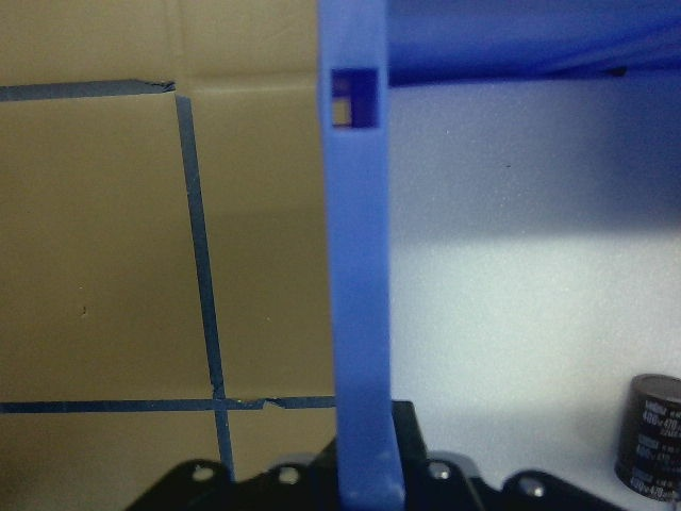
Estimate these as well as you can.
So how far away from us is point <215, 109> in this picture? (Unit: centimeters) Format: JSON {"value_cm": 33.7}
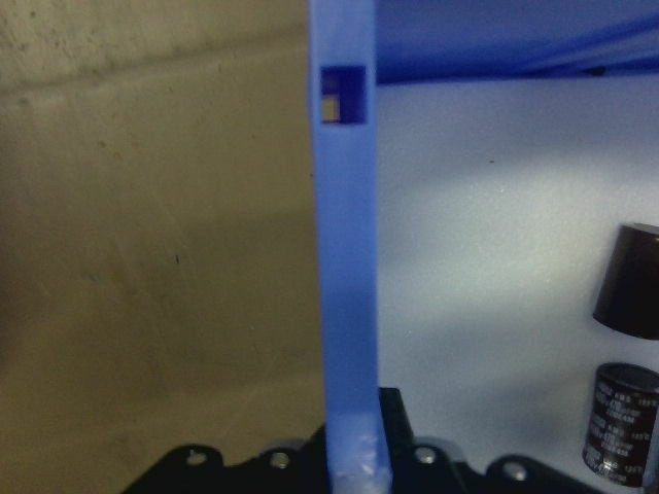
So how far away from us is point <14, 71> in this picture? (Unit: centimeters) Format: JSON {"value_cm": 28.3}
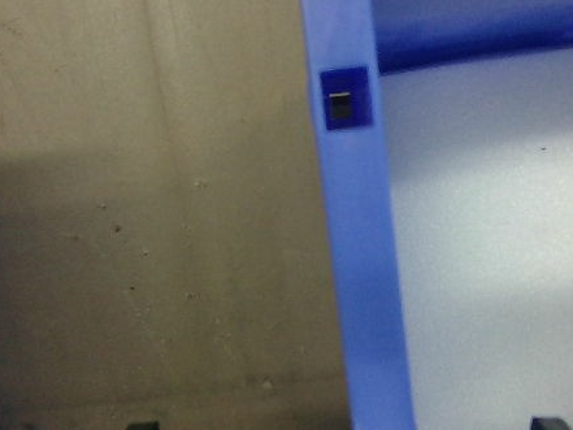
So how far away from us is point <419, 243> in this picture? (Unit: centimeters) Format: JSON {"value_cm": 22.2}
